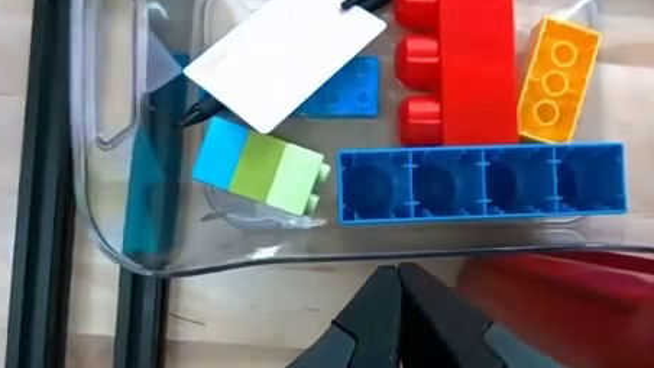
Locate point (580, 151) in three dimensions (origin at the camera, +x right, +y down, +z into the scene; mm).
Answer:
(110, -14, 195)

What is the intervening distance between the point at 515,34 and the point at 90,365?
11.58 inches

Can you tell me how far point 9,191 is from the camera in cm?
27.0

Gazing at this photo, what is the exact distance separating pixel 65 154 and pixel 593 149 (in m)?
0.27

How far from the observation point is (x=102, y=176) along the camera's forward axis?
268 millimetres

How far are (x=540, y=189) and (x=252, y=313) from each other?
16.4 cm

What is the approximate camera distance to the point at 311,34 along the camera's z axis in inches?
9.55

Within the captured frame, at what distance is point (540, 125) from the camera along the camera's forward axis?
0.23 m

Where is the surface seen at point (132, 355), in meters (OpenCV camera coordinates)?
(-0.104, 0.092, 0.253)

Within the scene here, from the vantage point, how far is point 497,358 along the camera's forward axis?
6.0 centimetres

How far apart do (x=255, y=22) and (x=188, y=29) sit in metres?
0.04

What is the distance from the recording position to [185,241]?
10.39 inches

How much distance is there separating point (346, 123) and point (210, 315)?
129 mm

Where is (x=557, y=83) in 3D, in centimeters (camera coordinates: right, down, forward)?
(11.7, -5.1, 23.1)

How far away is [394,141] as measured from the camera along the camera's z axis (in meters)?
0.25

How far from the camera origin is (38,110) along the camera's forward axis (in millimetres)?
263

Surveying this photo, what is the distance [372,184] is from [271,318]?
0.11 meters

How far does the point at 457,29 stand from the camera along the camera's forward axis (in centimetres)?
22.5
